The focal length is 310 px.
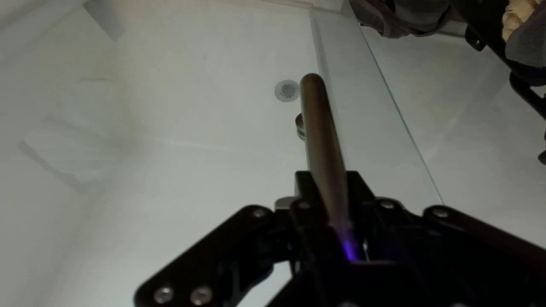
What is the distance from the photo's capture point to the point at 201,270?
3.55 inches

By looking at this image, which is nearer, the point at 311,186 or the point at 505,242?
the point at 505,242

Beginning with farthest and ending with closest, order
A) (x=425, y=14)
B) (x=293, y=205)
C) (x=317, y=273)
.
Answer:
(x=425, y=14) > (x=293, y=205) > (x=317, y=273)

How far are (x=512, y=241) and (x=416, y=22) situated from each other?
1.094m

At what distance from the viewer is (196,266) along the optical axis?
92mm

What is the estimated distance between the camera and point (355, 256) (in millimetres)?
129

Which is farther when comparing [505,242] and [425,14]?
[425,14]

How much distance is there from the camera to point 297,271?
0.359ft

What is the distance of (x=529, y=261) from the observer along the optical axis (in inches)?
3.73

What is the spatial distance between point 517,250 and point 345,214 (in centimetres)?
6.1

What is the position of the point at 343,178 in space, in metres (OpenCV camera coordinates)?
(0.035, 0.012, 0.158)

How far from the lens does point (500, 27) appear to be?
0.658 m

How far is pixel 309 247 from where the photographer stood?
9.4 cm

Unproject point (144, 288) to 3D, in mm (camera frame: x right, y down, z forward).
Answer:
(-34, 35, 82)

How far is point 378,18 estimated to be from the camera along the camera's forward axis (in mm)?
1045

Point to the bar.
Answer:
[321, 128]

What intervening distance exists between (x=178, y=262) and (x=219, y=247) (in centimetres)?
1.3

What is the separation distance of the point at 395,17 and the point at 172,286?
1.143m
